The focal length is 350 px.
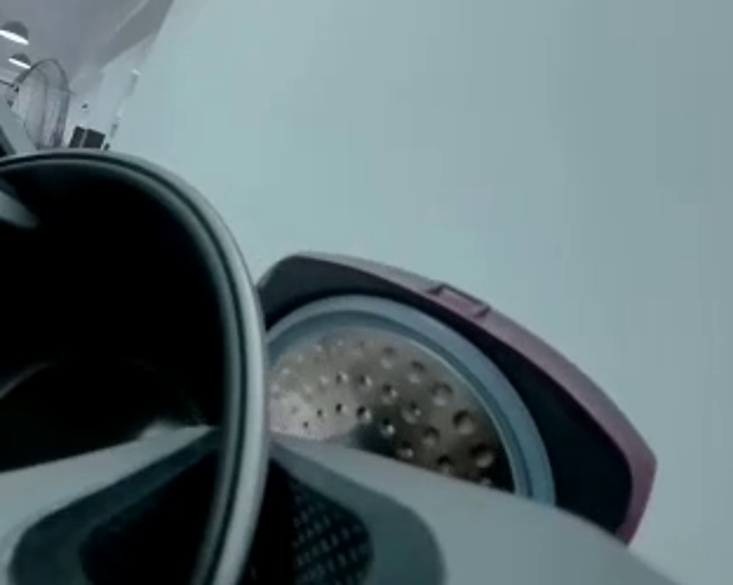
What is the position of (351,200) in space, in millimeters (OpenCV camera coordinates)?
(-18, -124, 480)

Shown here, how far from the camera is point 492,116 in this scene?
0.387m

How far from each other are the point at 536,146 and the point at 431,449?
31.9cm

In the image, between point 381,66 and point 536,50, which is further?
point 381,66

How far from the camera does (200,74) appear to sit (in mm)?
844

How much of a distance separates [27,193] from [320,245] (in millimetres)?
398

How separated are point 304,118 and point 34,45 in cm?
474.2

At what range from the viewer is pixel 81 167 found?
11.0cm

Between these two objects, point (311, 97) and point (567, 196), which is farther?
point (311, 97)

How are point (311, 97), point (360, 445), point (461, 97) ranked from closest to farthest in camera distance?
point (360, 445) < point (461, 97) < point (311, 97)

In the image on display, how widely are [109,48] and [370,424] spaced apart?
167.49 inches

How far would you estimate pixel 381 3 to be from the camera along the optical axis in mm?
494

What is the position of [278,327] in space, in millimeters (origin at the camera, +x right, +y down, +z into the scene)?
(-60, 25, 241)

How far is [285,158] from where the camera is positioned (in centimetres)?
56.8

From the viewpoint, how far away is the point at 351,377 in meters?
0.217

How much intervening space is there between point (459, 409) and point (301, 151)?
0.489 metres

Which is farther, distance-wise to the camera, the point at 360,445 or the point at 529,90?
the point at 529,90

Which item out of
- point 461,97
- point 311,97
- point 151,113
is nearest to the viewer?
point 461,97

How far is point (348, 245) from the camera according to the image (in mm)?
471

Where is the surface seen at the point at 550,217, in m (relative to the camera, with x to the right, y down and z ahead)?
(0.181, -0.068, 0.346)

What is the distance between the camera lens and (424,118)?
435mm

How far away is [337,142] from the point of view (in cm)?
50.8

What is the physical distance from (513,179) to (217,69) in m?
0.830
